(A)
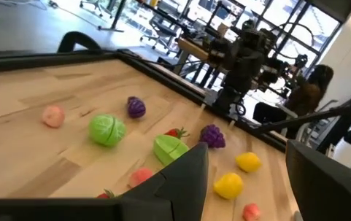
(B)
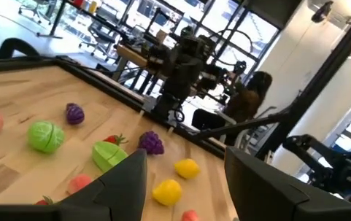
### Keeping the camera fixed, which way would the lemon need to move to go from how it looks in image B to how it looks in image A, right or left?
Right.

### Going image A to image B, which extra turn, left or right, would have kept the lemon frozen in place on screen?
Left.

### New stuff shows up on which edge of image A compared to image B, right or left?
Left.

